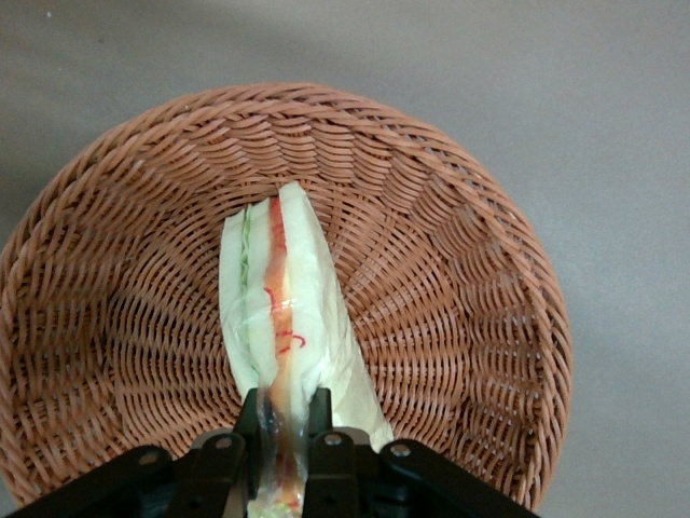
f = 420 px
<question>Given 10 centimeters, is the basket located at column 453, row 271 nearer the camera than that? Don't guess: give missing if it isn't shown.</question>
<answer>no</answer>
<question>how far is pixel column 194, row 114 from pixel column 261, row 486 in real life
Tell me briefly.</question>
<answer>approx 15.5 centimeters</answer>
